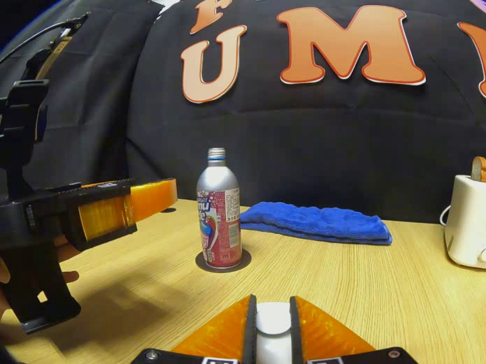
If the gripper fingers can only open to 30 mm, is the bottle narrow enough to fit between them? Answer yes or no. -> No
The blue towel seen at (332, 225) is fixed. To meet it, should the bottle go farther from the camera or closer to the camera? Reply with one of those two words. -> Farther
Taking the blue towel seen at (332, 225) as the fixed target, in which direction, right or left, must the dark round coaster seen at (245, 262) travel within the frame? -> Right
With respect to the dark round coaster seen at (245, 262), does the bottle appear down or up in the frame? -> Up
